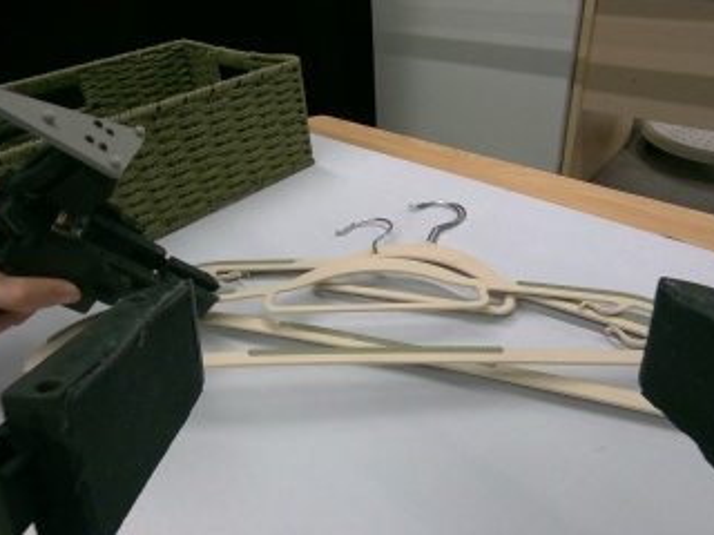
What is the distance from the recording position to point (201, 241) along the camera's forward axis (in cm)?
46.5

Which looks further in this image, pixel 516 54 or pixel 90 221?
pixel 516 54

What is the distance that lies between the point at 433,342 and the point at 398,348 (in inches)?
1.25

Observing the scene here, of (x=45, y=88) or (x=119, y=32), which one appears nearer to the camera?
(x=45, y=88)

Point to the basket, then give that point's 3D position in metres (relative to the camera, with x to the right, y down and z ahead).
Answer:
(206, 101), at (-0.142, -0.157, 0.463)

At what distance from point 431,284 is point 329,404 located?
131 mm

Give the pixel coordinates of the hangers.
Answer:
[404, 275]

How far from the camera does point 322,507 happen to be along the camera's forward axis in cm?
24.4

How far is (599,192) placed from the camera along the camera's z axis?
1.627 ft

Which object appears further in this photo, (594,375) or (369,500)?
(594,375)

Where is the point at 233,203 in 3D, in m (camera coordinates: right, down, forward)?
(-0.131, -0.068, 0.523)

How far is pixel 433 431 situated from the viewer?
0.888 ft

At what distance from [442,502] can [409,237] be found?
0.797 feet

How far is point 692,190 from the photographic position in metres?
1.560

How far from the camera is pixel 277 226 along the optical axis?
0.476 metres

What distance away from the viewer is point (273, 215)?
493mm

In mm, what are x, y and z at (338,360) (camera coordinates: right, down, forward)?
(-11, 58, 305)

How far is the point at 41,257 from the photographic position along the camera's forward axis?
0.273 meters

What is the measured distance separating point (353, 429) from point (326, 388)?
0.036 meters
